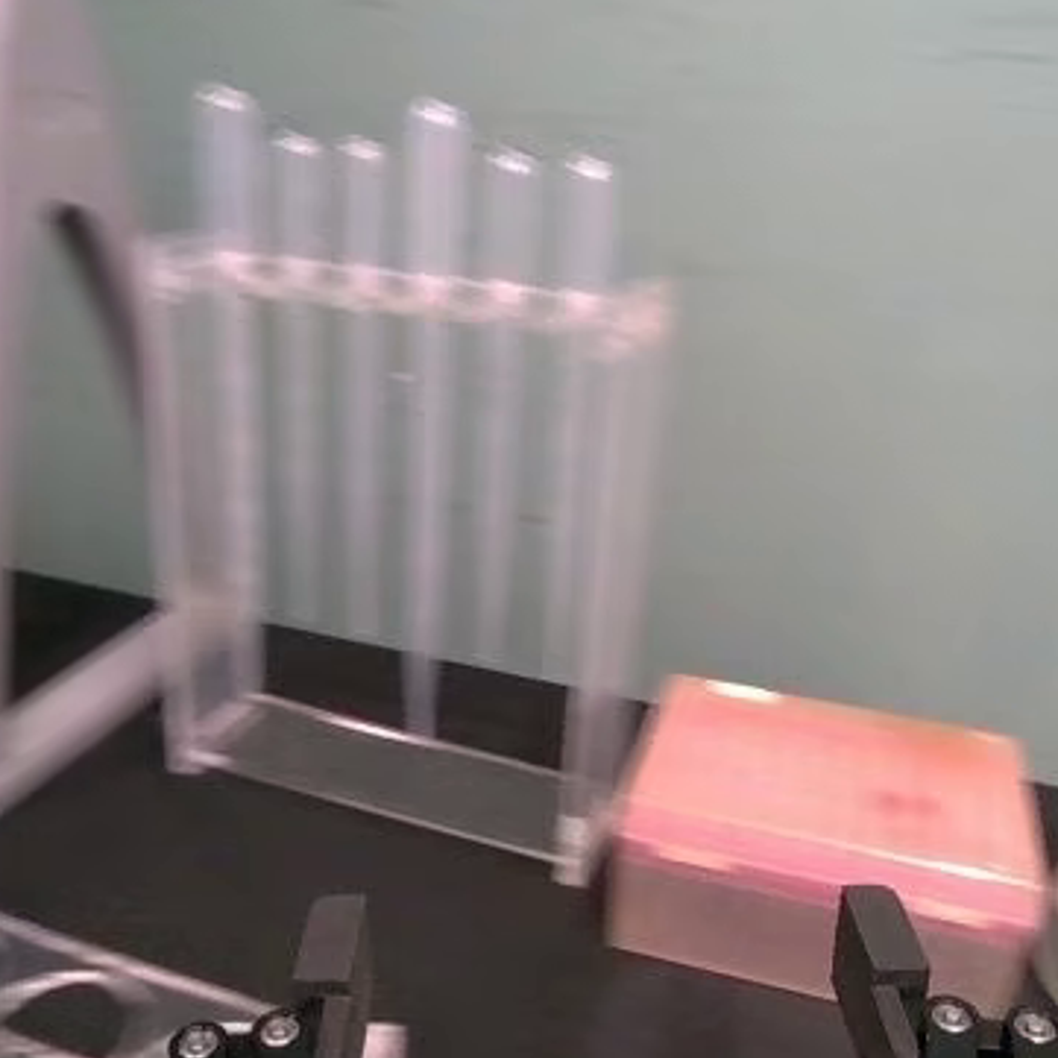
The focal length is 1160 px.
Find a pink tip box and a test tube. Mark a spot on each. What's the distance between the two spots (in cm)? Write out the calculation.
Pink tip box: pixel (769, 804), depth ≈ 33.5 cm
Test tube: pixel (438, 130), depth ≈ 31.9 cm
Offset in the image plane ≈ 21.2 cm
Depth offset = 33.5 - 31.9 = 1.6 cm
Straight-line distance = √(offset in the image plane² + depth offset²) = √(21.2² + 1.6²) = 21.3 cm
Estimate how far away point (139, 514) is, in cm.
90.2
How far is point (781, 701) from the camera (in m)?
0.38
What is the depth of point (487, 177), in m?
0.71
